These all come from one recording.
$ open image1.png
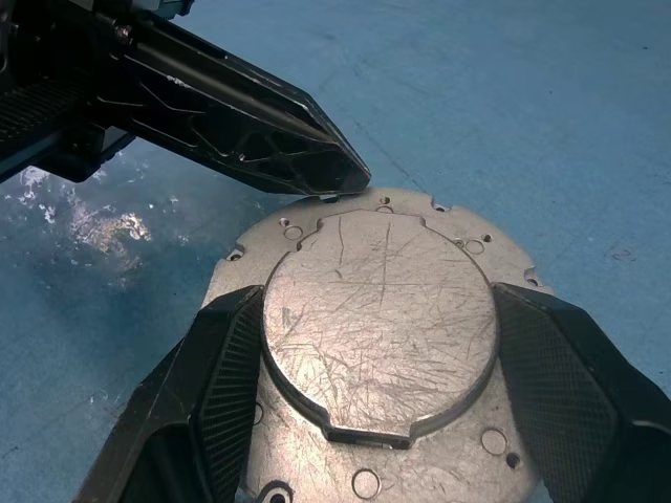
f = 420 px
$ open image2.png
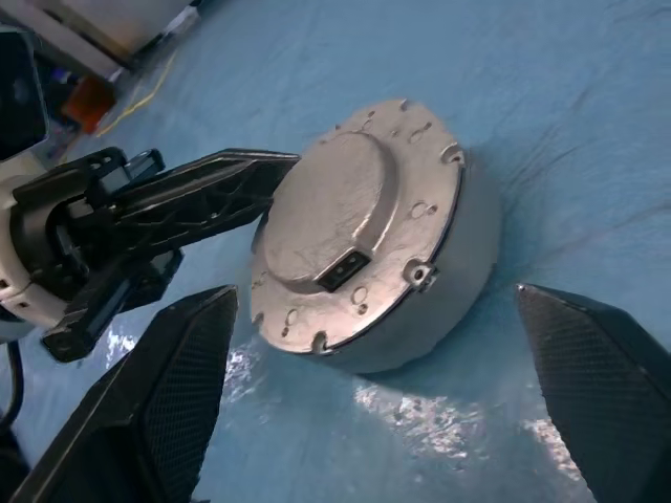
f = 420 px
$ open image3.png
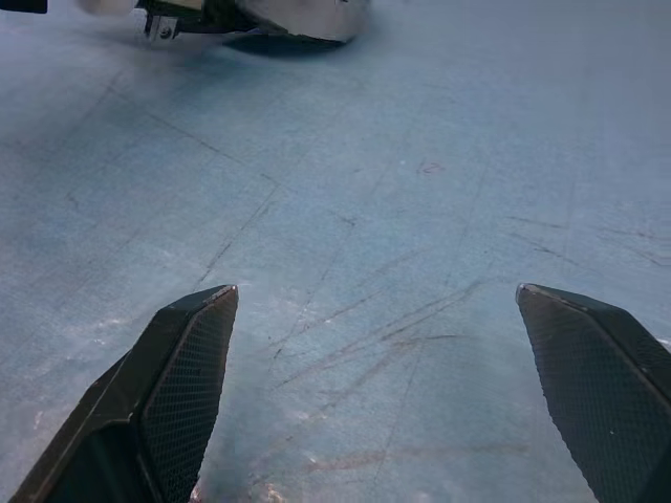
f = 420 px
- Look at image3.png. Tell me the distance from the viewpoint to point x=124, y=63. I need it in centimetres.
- 23.4 centimeters
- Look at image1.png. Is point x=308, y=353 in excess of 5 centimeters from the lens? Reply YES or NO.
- YES
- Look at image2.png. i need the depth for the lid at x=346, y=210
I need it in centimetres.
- 12.6 centimeters
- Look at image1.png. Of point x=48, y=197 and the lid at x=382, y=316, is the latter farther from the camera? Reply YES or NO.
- NO
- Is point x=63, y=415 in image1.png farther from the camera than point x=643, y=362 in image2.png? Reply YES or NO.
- YES
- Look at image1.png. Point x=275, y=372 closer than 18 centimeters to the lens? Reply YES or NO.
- YES
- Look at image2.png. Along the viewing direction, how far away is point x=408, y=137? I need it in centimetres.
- 13.3 centimeters
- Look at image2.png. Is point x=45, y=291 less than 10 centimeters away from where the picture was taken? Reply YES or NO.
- NO
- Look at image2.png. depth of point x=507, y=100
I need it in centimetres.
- 16.9 centimeters
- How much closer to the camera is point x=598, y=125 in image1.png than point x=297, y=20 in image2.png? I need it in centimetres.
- 16.0 centimeters
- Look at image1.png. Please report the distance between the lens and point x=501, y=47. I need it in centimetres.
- 26.1 centimeters
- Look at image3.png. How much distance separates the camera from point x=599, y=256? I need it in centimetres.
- 15.3 centimeters
